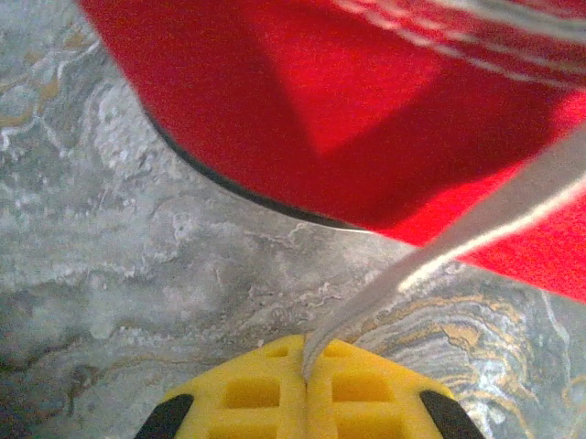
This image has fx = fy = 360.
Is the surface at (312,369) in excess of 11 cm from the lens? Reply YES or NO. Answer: NO
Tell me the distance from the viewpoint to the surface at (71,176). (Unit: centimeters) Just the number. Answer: 9.7
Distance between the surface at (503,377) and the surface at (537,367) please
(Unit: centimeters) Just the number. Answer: 0.9
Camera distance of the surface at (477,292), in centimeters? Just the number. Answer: 9.5
